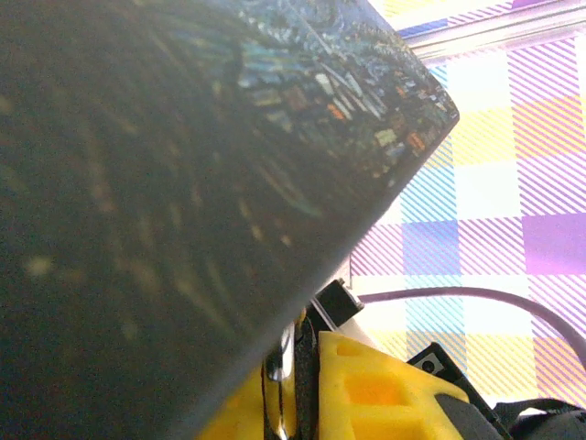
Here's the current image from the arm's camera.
For this image, determine the depth of pixel column 536, row 390.
About 51.2 centimeters
For this image, determine the depth of pixel column 442, row 329.
About 56.9 centimeters
For this image, determine the depth of pixel column 389, row 241.
About 61.8 centimeters
For this image, determine the depth of pixel column 524, row 371.
About 52.0 centimeters
